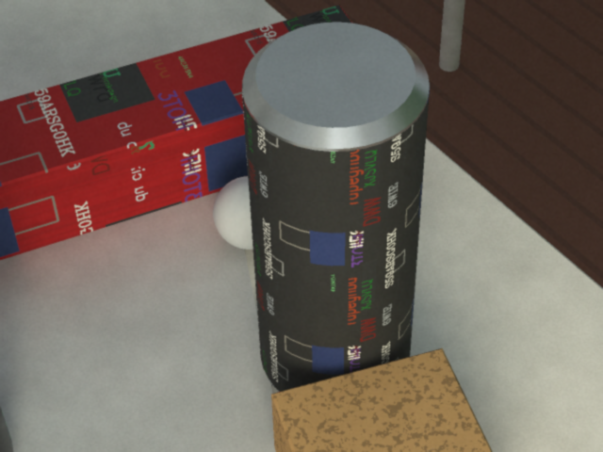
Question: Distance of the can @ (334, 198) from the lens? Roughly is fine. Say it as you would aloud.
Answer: three hundred sixty-four millimetres

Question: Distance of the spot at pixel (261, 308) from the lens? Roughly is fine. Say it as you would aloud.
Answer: four hundred twenty-seven millimetres

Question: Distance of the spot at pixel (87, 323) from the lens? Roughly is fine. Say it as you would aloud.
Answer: four hundred seventy-seven millimetres

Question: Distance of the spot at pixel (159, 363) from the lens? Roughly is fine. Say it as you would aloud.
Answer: four hundred sixty-four millimetres

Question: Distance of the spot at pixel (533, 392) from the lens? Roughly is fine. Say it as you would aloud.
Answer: four hundred fifty-four millimetres

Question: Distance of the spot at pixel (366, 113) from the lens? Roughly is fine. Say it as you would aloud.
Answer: three hundred fifty-four millimetres

